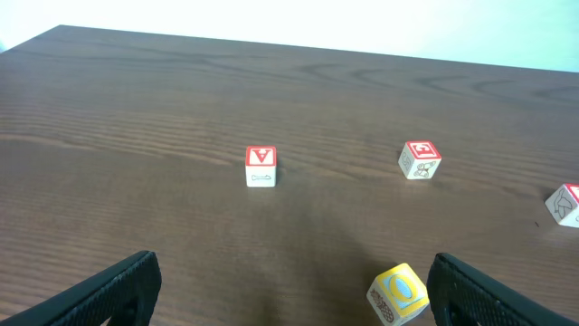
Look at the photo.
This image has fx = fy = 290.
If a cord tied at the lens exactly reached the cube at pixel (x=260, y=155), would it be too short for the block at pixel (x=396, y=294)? no
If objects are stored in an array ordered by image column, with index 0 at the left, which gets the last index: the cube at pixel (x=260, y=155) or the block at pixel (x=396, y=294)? the block
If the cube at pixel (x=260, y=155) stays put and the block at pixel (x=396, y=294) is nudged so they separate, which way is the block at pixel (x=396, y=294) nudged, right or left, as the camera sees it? right
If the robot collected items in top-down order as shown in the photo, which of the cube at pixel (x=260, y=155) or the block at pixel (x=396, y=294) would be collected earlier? the cube
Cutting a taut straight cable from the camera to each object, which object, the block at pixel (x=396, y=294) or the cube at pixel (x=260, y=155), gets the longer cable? the cube
